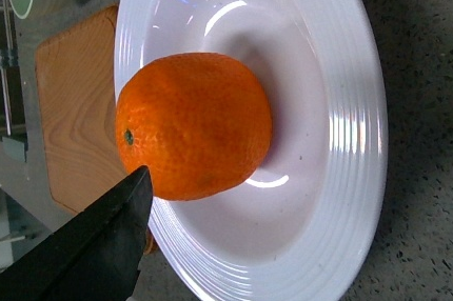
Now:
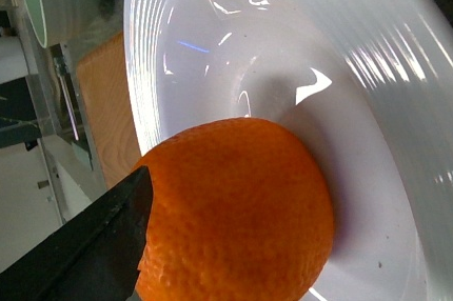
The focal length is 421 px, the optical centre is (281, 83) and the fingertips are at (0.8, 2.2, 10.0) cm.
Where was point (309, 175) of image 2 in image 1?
[260, 90]
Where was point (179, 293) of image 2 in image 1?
[168, 144]
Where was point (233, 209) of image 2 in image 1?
[209, 96]
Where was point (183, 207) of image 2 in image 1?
[177, 88]
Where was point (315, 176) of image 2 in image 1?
[264, 92]
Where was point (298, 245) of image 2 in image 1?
[248, 130]
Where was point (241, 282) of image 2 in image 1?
[210, 142]
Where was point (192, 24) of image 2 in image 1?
out of view
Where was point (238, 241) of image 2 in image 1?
[210, 115]
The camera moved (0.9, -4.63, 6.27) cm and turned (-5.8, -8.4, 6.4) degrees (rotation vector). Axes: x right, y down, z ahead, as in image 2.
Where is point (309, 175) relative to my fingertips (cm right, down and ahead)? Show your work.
Same point in image 1: (260, 90)
Lens distortion: small
Without the rotation = (260, 90) rotated by (5.8, 8.4, -6.4) degrees = (320, 46)
Parallax in y = 46 - 175 = -129 px
Pixels from centre = 46 - 83 = -37 px
Depth = (focal length * move down - pixels from centre * move ahead) / parallax = (421 * (-4.63) - (-37) * 6.27) / (-129) = (-1949.23 - (-231.99)) / (-129) = -1717.24 / (-129) = 13.3 cm
Right of the camera = (x - centre x) * depth / focal length = (309 - 281) * 13.3 / 421 = 0.9 cm
Down from the camera = (y - centre y) * depth / focal length = (175 - 83) * 13.3 / 421 = 2.9 cm
Offset = (right, down, depth) - fingertips = (0.9, 2.9, 13.3) - (0.8, 2.2, 10.0) = (0.1, 0.7, 3.3) cm
If I closed now, would that point be between the fingertips? no
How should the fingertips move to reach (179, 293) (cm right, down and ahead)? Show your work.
Same point in image 1: (168, 144)
Lens distortion: small
Without the rotation = (168, 144) rotated by (5.8, 8.4, -6.4) degrees = (238, 108)
Parallax in y = 108 - 293 = -185 px
Pixels from centre = 108 - 83 = 25 px
Depth = (focal length * move down - pixels from centre * move ahead) / parallax = (421 * (-4.63) - 25 * 6.27) / (-185) = (-1949.23 - 156.75) / (-185) = -2105.98 / (-185) = 11.4 cm
Right of the camera = (x - centre x) * depth / focal length = (179 - 281) * 11.4 / 421 = -2.8 cm
Down from the camera = (y - centre y) * depth / focal length = (293 - 83) * 11.4 / 421 = 5.7 cm
Offset = (right, down, depth) - fingertips = (-2.8, 5.7, 11.4) - (0.8, 2.2, 10.0) = (-3.6, 3.5, 1.4) cm
If I closed now, would that point be between the fingertips? no
